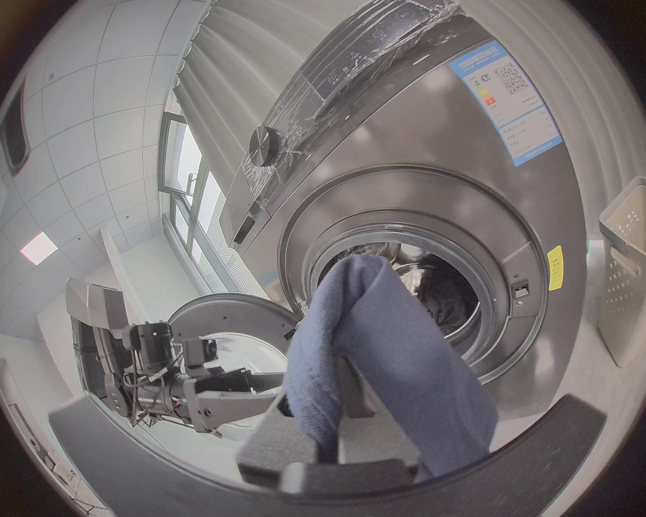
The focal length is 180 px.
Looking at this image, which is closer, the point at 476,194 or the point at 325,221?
the point at 476,194

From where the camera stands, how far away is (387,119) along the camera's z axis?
0.449ft

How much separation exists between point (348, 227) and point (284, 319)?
0.248 m

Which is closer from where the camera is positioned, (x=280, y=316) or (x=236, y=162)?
(x=280, y=316)

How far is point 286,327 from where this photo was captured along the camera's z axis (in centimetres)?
35.9

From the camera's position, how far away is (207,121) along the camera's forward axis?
0.957 m

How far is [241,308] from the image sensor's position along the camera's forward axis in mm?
343

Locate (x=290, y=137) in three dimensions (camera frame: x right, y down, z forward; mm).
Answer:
(-41, -154, 193)

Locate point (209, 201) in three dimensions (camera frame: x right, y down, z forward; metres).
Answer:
(-1.469, -0.731, 1.963)

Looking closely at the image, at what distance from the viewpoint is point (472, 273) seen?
0.162 m

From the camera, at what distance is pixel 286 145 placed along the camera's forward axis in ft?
0.659

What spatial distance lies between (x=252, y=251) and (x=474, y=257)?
15.85 inches

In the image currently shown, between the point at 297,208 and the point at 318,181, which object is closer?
the point at 318,181

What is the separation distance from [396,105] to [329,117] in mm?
72

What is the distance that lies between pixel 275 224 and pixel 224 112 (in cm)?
120.7

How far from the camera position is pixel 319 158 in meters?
0.194

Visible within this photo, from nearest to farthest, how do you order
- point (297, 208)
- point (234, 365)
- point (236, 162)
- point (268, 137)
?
point (268, 137) < point (297, 208) < point (234, 365) < point (236, 162)

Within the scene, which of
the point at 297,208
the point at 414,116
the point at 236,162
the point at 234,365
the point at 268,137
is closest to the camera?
the point at 414,116

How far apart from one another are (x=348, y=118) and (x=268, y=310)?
0.361 m

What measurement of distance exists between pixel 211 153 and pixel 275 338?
143.7cm

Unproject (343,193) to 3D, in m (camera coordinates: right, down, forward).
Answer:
(0.026, -0.080, 0.210)

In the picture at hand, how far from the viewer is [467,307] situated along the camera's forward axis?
0.311m

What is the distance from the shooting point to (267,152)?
20.9 centimetres
